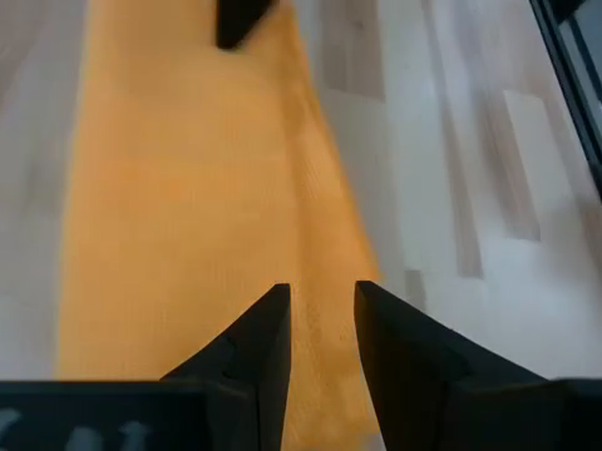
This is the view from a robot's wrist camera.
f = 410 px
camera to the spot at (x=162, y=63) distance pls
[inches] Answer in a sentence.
The depth at the spot at (x=162, y=63) is 7.6 inches.
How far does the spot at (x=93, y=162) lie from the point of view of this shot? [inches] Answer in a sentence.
From where the picture was taken, the spot at (x=93, y=162) is about 6.4 inches away.
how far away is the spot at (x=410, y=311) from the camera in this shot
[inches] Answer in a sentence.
By my estimate, the spot at (x=410, y=311) is 3.4 inches from the camera.
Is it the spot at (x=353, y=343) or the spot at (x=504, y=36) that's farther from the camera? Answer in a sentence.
Seen from the camera, of the spot at (x=353, y=343) and the spot at (x=504, y=36) the further one is the spot at (x=504, y=36).
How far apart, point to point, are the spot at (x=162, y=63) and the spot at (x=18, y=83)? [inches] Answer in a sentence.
A straight line from the spot at (x=162, y=63) to the spot at (x=18, y=83) would be 2.5 inches long.
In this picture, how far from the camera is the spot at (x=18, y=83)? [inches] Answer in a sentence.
The range from the camera to the spot at (x=18, y=83) is 6.5 inches.
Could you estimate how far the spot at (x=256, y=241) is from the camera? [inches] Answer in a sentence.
In camera coordinates, the spot at (x=256, y=241) has a depth of 6.7 inches.
